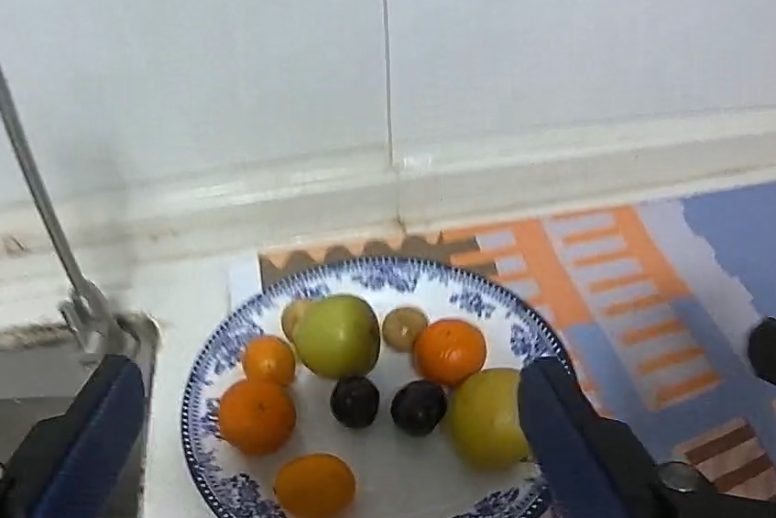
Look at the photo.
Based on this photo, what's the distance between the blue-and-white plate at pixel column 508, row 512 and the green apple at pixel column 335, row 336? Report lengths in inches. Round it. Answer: About 5 in apart.
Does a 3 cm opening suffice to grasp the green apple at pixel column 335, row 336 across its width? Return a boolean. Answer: false
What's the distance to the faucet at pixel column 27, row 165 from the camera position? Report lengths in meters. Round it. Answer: Roughly 0.27 m.
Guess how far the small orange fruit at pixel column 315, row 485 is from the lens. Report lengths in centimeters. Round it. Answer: Estimated at 24 cm.
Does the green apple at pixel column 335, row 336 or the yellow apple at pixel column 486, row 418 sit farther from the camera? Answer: The green apple sits farther back.
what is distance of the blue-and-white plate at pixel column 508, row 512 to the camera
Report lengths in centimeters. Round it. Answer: 23 cm, roughly.
